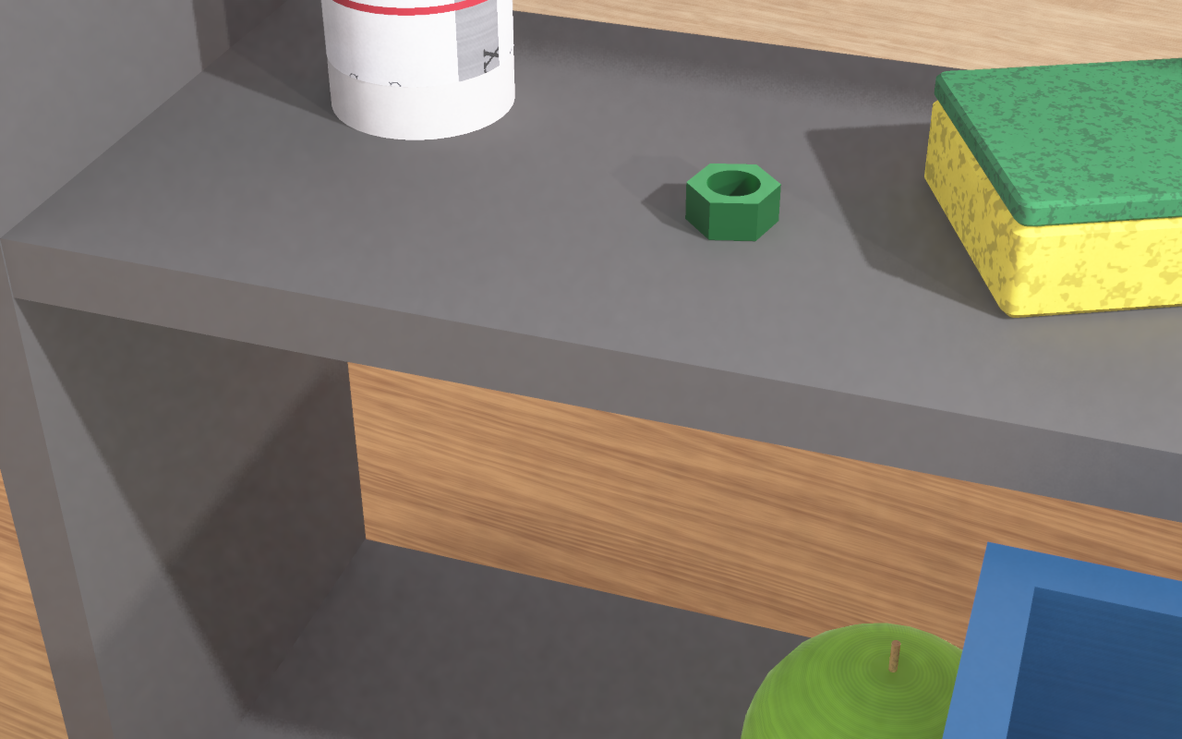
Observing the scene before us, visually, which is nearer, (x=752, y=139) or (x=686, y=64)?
(x=752, y=139)

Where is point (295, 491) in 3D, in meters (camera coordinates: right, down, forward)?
(-0.101, 0.042, 0.593)

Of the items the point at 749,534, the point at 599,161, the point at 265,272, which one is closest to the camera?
the point at 265,272

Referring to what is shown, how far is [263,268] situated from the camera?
396mm

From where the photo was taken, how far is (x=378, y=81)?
0.440 metres

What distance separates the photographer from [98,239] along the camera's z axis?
407 mm

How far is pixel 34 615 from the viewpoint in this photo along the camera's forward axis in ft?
2.139

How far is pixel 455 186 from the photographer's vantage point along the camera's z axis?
42.7 cm

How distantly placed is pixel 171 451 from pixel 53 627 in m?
0.060

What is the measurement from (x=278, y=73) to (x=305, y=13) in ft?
0.137

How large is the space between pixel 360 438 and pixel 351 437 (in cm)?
11.1

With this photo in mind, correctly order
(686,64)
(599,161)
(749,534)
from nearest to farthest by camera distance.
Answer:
1. (599,161)
2. (686,64)
3. (749,534)

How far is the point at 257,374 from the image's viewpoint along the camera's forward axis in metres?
0.549

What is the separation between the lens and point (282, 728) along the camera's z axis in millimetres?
582

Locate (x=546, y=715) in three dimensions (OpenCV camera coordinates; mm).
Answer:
(-15, 117, 586)

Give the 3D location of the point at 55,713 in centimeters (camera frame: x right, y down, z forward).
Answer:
(-18.9, 12.1, 61.0)

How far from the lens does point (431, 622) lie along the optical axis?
624mm

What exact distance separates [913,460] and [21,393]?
0.223 metres

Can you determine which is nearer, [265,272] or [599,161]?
[265,272]

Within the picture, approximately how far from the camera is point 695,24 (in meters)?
3.041

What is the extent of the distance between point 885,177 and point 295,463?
0.248 m

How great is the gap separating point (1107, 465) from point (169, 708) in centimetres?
31.1
